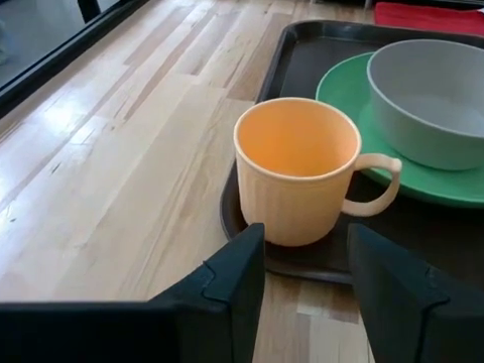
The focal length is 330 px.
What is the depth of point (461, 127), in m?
0.361
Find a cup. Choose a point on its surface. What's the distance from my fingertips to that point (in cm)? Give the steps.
Where the fingertips would meet: pixel (312, 241), depth ≈ 11.0 cm
Cup: pixel (297, 141), depth ≈ 26.7 cm
Ahead = object depth - fingertip depth = 26.7 - 11.0 = 15.7 cm
Right of the fingertips ≈ 0.3 cm
Down from the fingertips ≈ -5.4 cm
Straight-line distance = sqrt(ahead^2 + right^2 + down^2) = sqrt(15.7^2 + 0.3^2 + (-5.4)^2) = 16.6 cm
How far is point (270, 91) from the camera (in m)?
0.393
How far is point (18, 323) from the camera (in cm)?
3.4
